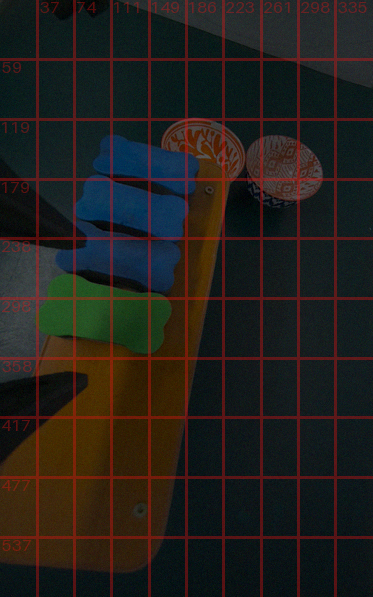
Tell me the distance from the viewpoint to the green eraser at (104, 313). From the lens, the green eraser at (104, 313) is about 0.13 m away.
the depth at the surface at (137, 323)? The z-distance from the camera to the surface at (137, 323) is 0.14 m.
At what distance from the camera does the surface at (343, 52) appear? Looking through the camera, the surface at (343, 52) is about 0.45 m away.
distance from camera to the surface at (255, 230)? The surface at (255, 230) sits 0.36 m from the camera.
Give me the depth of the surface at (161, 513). The distance between the camera and the surface at (161, 513) comes out to 0.13 m.
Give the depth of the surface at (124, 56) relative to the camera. The surface at (124, 56) lies at roughly 0.40 m from the camera.
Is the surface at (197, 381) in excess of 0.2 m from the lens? Yep.
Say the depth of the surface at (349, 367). Relative to the camera, the surface at (349, 367) sits at a depth of 0.33 m.
